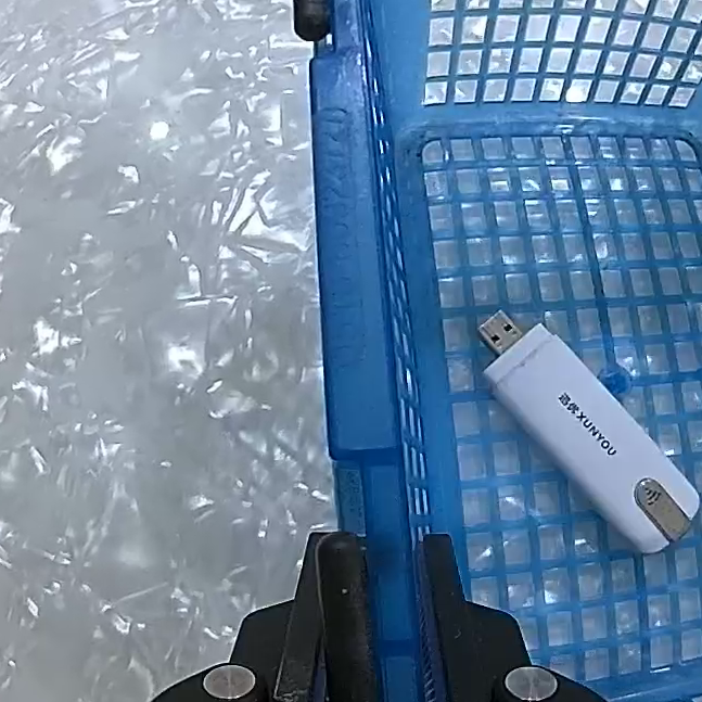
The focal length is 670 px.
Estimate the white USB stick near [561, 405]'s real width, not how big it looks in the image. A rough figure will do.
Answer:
3 cm
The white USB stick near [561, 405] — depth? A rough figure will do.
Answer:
20 cm
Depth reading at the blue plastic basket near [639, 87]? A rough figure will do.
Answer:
22 cm
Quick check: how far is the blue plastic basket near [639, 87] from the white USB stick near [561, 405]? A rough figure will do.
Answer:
13 cm
